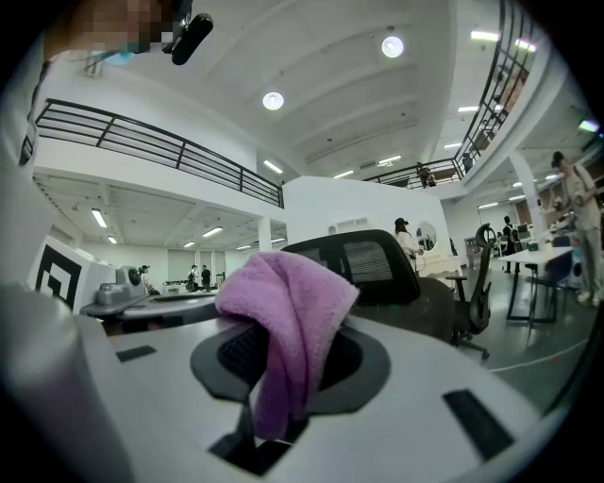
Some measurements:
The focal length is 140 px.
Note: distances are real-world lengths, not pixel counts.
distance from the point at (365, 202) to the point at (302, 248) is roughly 3114 millimeters
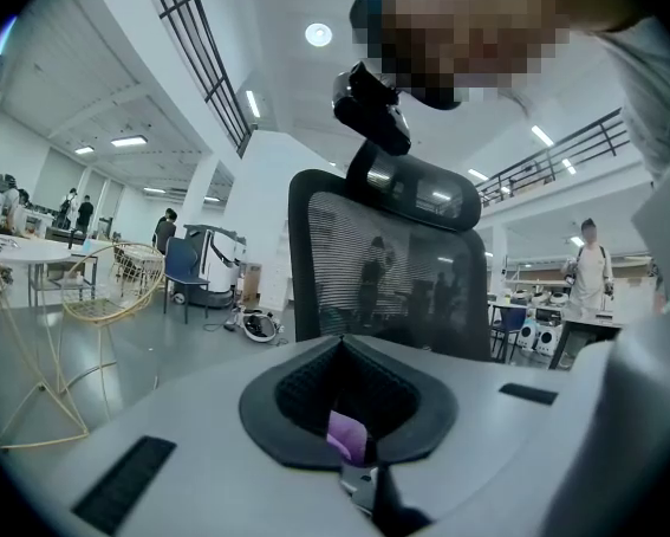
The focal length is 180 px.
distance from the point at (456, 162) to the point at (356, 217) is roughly 6588 millimeters
